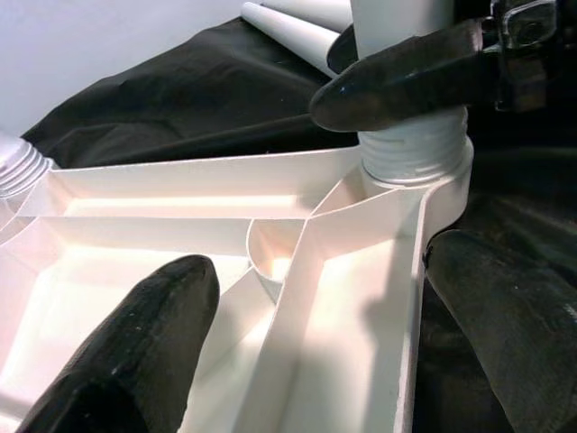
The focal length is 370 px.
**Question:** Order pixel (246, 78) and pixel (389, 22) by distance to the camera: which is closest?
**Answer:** pixel (389, 22)

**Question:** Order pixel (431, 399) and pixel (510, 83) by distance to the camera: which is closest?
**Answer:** pixel (510, 83)

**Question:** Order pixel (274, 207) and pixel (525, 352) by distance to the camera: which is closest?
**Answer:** pixel (525, 352)

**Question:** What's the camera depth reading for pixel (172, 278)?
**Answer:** roughly 3.1 in

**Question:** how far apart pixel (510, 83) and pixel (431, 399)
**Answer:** roughly 4.3 in

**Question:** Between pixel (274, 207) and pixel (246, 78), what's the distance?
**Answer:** roughly 6.5 in

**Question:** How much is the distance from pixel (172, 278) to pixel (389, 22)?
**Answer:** roughly 4.2 in

